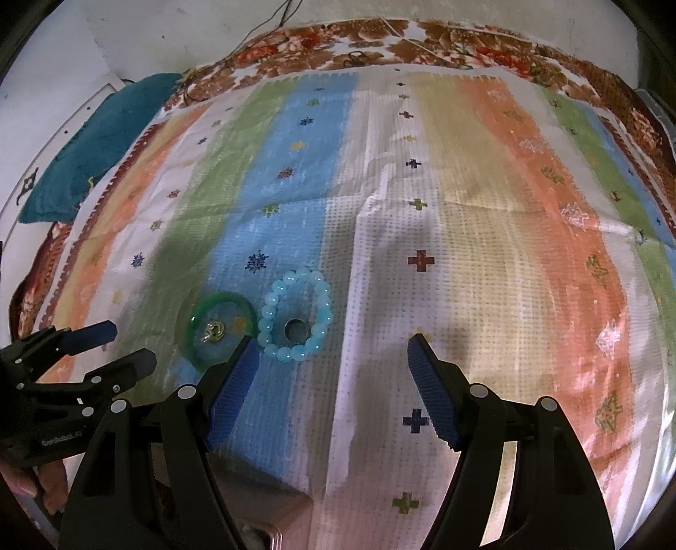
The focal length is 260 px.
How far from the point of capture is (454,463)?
0.396 feet

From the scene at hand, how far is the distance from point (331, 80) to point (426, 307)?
45.9 cm

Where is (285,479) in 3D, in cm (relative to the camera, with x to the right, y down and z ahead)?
(-3.6, 14.0, 13.8)

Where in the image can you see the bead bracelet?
[295, 315]

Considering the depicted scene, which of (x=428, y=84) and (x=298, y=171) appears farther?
(x=428, y=84)

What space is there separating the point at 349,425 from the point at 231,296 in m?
0.143

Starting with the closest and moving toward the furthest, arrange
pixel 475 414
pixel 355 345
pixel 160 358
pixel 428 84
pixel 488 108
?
pixel 475 414 → pixel 355 345 → pixel 160 358 → pixel 488 108 → pixel 428 84

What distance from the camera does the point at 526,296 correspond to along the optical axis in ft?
0.535

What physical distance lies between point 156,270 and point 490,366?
0.336 m

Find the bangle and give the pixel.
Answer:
(220, 325)

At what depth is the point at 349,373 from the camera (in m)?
0.165

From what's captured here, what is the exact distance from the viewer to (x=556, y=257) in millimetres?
170

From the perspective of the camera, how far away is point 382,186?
23.4 cm

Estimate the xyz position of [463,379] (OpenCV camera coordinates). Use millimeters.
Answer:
(46, 38, 82)

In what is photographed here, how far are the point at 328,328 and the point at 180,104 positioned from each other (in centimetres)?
79.5

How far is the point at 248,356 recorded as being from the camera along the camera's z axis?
4.08 inches

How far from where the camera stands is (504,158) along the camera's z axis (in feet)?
0.764

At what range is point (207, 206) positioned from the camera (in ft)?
0.916

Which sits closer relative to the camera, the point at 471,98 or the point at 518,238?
the point at 518,238
